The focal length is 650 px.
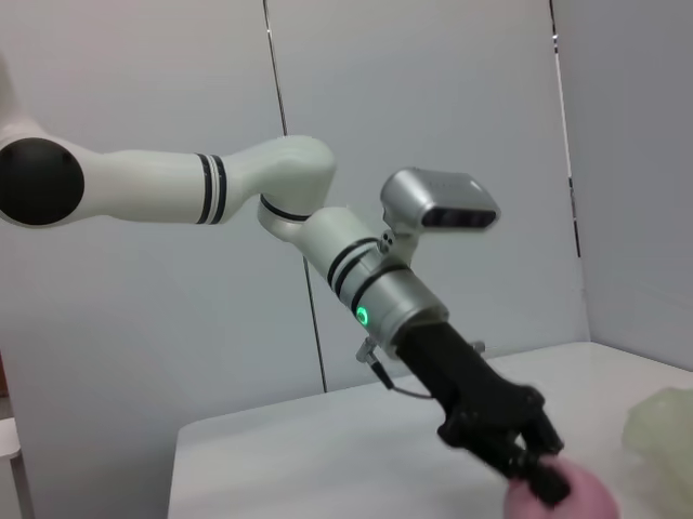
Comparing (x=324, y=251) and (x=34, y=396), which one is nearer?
(x=324, y=251)

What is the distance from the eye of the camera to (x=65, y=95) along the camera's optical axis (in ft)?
2.833

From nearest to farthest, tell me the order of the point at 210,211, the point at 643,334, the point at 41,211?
the point at 41,211 → the point at 210,211 → the point at 643,334

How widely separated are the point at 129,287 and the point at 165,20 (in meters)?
0.360

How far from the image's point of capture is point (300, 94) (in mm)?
910

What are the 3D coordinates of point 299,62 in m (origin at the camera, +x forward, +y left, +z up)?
(0.906, 0.075, 0.274)

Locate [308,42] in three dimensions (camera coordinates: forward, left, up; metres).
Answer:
(0.905, 0.063, 0.300)

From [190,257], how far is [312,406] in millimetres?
263

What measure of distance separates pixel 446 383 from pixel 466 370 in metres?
0.017

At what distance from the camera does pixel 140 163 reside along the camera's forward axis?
0.509 m

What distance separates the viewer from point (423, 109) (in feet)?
3.059

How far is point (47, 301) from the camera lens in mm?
882

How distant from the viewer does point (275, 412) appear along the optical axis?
86.6 centimetres

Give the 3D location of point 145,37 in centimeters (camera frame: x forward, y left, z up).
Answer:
(87.3, 27.4, 29.6)

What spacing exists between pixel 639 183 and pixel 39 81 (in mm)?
771

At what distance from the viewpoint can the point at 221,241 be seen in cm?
90.9

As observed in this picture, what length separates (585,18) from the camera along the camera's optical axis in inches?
33.96

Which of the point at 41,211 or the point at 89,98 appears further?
the point at 89,98

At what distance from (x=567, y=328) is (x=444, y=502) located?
0.512 m

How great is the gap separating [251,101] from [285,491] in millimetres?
524

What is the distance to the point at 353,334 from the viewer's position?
941 mm

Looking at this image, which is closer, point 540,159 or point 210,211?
point 210,211

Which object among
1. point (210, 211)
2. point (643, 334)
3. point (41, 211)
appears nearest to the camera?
point (41, 211)
